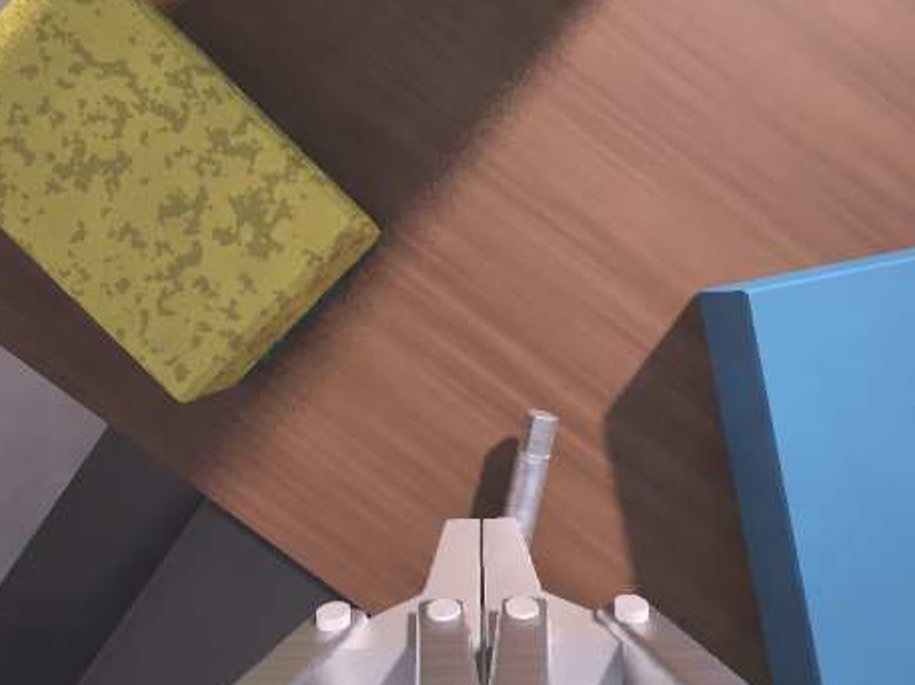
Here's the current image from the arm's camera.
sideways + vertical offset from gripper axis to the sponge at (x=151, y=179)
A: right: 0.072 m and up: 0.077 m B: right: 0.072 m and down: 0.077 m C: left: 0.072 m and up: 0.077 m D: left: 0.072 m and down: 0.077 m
C: left: 0.072 m and up: 0.077 m
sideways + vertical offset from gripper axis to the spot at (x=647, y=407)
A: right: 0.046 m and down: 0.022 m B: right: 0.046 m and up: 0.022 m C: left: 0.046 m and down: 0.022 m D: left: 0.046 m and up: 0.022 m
B: right: 0.046 m and up: 0.022 m
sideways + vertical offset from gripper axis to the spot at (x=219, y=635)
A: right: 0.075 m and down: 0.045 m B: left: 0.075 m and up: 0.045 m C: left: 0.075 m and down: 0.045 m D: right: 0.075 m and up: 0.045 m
C: left: 0.075 m and down: 0.045 m
